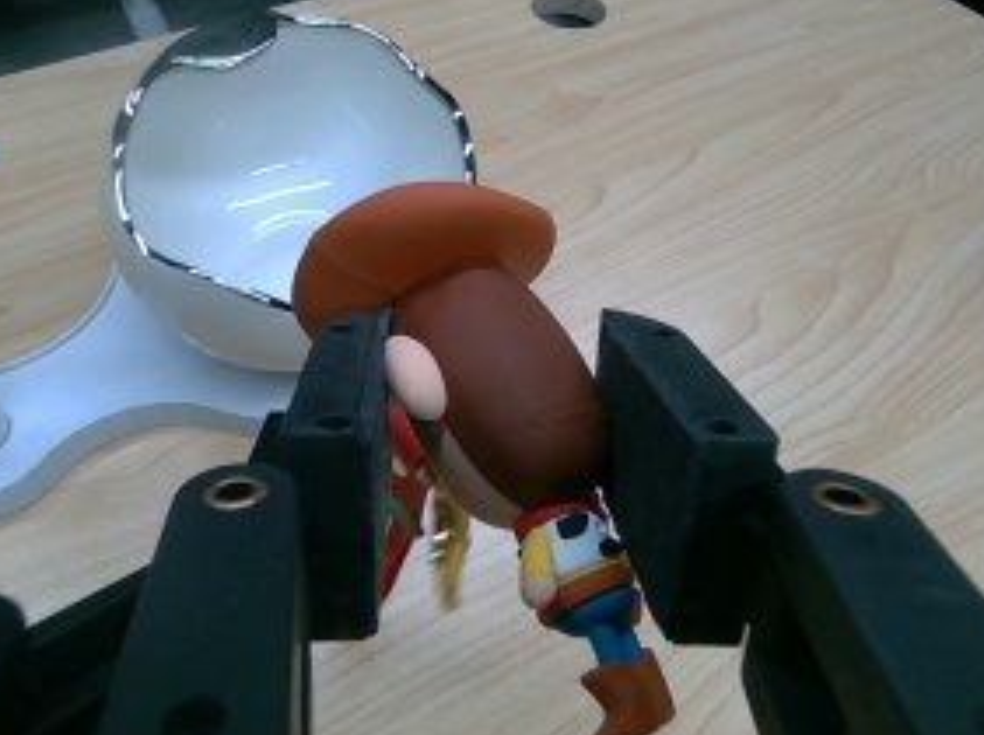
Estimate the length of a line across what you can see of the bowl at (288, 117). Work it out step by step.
True size ≈ 13.5 cm
Edges: (144, 303), (389, 38)
Size in pixels = √((389 − 144)² + (303 − 38)²) = 361 px
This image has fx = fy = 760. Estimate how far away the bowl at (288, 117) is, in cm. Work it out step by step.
Distance from the camera = focal length × true size ÷ size in pixels = 760 × 13.5 ÷ 361 = 28.4 cm
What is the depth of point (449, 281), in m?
0.115
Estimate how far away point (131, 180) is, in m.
0.275
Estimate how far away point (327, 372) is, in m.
0.086
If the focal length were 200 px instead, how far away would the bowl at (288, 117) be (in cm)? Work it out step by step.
Distance from the camera = focal length × true size ÷ size in pixels = 200 × 13.5 ÷ 361 = 7.5 cm
